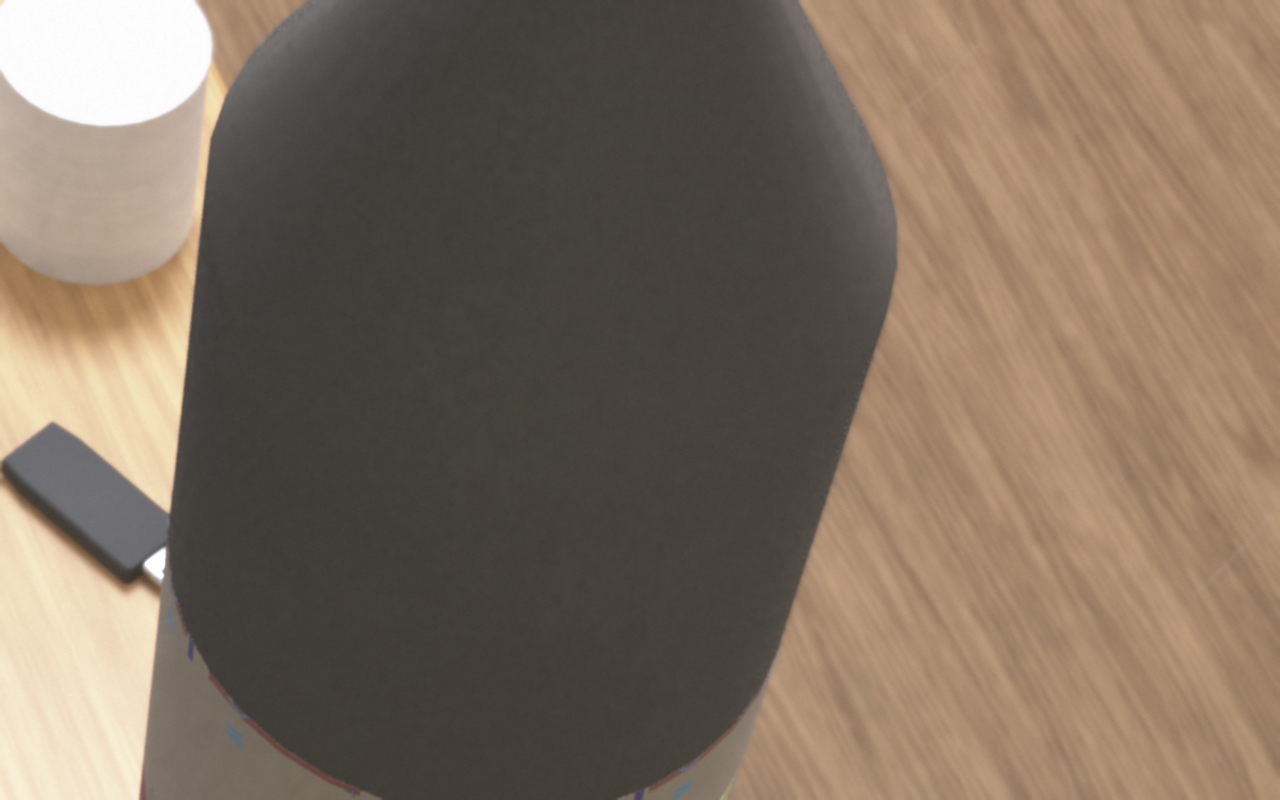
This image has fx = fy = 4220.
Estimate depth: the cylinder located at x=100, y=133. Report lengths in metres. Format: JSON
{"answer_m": 0.768}
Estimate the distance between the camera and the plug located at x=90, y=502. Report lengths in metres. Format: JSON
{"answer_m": 0.768}
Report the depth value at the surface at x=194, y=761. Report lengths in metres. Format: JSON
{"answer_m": 0.595}
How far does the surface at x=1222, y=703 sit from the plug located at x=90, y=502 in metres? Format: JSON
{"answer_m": 1.186}
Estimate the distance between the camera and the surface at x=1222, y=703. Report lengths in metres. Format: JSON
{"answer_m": 1.891}
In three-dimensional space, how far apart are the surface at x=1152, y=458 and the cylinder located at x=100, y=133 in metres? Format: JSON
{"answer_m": 1.248}
